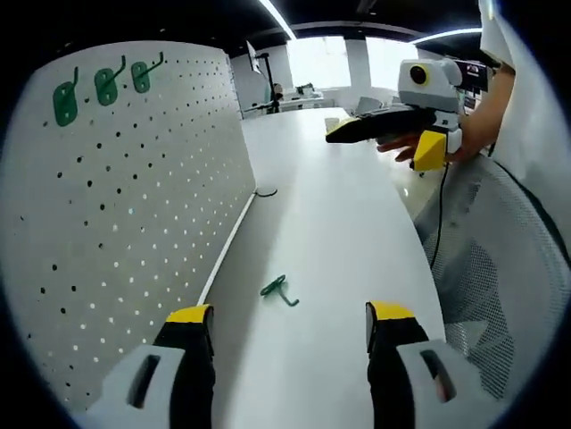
closer to viewer the point at (169, 322) vs the point at (212, 93):
the point at (169, 322)
front-most of the point at (142, 161), the point at (277, 63):
the point at (142, 161)
dist the point at (142, 161) to the point at (212, 93):
199mm
farther target (the point at (379, 232), the point at (187, 231)):
the point at (379, 232)
the point at (402, 105) depth:
175mm
point-to-point distance the point at (169, 322)–the point at (187, 231):
188mm
line length the point at (379, 232) to the point at (277, 63):
5538mm
